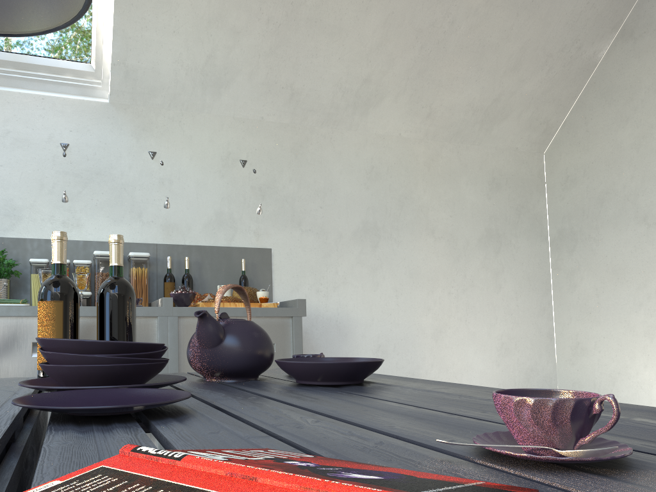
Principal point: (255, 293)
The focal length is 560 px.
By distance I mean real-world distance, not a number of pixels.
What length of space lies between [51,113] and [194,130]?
2.88ft

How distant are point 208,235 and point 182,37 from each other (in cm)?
120

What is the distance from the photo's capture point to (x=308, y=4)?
11.1 feet

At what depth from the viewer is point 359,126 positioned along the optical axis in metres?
4.04

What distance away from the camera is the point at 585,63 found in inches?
162

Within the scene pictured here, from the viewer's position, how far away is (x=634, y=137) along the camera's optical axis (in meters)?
3.87

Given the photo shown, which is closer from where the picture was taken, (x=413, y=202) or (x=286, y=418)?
(x=286, y=418)

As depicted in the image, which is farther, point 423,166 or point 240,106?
point 423,166

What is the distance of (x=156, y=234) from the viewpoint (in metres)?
3.54

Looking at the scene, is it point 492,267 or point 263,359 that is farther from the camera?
point 492,267

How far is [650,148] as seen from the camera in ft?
12.3

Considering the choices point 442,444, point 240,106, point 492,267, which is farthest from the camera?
point 492,267

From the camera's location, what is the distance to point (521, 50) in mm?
3913

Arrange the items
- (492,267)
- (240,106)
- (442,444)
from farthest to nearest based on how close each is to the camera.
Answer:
(492,267) > (240,106) > (442,444)

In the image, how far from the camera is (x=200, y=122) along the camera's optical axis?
145 inches

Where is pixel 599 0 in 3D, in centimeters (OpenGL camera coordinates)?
(233, 198, -379)

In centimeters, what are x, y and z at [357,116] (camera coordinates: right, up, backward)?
(71, 126, -398)

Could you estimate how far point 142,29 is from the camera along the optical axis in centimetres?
327

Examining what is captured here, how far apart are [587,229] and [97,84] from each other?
3.64 m

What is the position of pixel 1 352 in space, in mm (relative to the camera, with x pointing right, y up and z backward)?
(-1247, -285, -2711)

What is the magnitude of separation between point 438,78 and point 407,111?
0.96 ft

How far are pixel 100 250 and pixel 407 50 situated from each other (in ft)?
7.89

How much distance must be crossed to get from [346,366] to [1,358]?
2.17 meters
